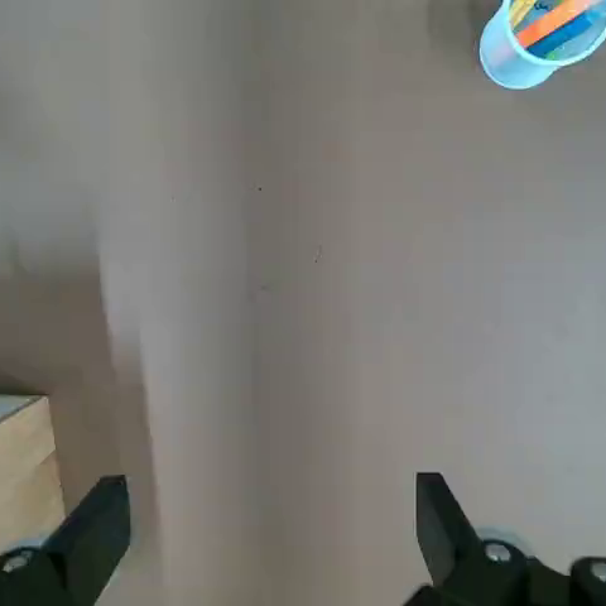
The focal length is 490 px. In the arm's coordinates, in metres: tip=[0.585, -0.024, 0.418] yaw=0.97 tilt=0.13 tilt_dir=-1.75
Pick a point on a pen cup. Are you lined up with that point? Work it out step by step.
Pen cup: pixel (510, 66)
Spot straight below the gripper: (340, 291)
Gap right in the picture ≈ 0.161 m
Gap up in the picture ≈ 0.220 m
Picture right, in the arm's axes = (cos(yaw), sin(yaw)) = (cos(0.97), sin(0.97)) = (0.565, 0.825)
Picture up, in the arm's axes = (-sin(yaw), cos(yaw)) = (-0.825, 0.565)
Move = gap right * picture right + gap up * picture up = 0.161 * (0.565, 0.825) + 0.220 * (-0.825, 0.565) = (-0.091, 0.257) m
New position = tip + move = (0.585, -0.024) + (-0.091, 0.257) = (0.494, 0.233) m
Distance to move = sqrt((-0.091)^2 + 0.257^2) = 0.273 m
Lined up (within 0.02 m)? 0.273 >= 0.02, so no
